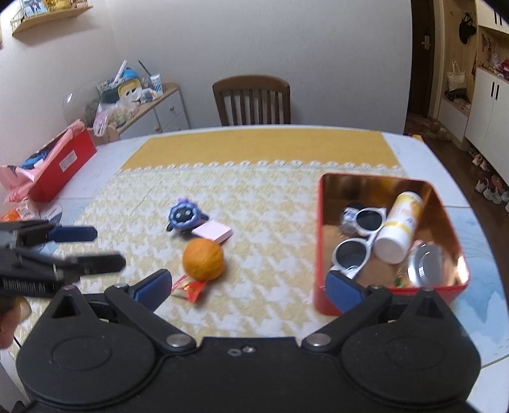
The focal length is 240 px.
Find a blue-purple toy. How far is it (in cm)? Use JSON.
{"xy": [183, 217], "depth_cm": 32.8}
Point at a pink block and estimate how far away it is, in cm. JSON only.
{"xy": [213, 231], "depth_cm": 32.9}
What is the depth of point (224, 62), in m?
1.023
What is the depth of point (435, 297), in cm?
6.7
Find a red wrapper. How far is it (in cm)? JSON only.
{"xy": [188, 287], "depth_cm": 26.2}
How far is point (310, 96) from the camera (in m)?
1.087
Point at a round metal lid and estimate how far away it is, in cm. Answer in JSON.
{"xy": [427, 264], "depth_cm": 20.6}
